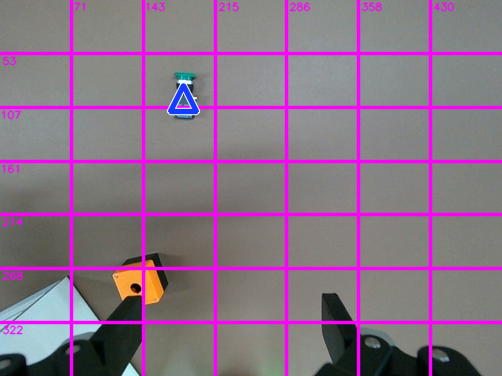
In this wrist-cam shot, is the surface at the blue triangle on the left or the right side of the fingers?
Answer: Left
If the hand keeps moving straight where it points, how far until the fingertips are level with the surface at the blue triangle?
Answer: 39.7 cm
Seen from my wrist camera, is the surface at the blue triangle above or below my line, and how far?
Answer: 17.6 cm up
